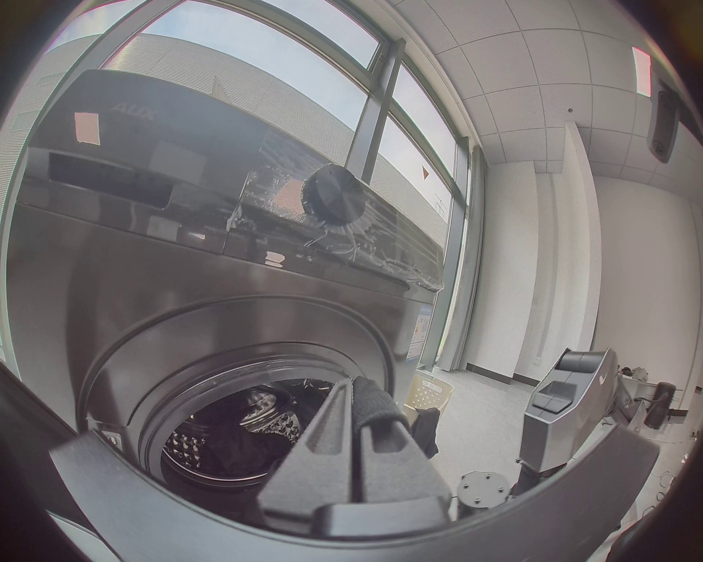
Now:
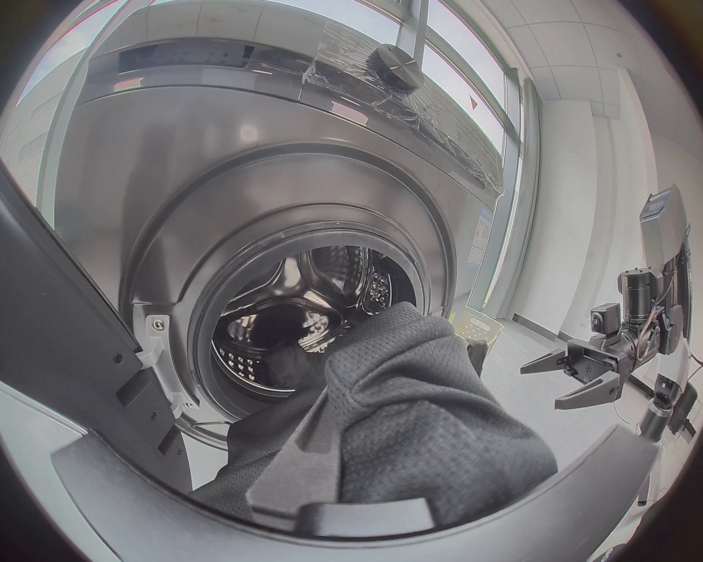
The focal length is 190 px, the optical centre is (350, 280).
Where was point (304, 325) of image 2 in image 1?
[250, 404]
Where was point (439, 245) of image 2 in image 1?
[375, 354]
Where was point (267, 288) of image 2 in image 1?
hidden
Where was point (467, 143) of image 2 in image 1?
[407, 255]
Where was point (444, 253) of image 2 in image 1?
[381, 359]
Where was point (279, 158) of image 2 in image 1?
[206, 311]
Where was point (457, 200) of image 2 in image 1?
[394, 312]
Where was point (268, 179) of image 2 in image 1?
[197, 332]
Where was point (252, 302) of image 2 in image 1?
hidden
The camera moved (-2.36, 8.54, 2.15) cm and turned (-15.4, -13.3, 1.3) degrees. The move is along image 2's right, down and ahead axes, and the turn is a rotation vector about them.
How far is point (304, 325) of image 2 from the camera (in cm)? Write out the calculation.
In image 1: (250, 404)
Lens distortion: too large to triangulate
Depth ≈ 54.9 cm
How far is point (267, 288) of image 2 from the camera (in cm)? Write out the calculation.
In image 1: hidden, so can't triangulate
Depth ≈ 43.6 cm
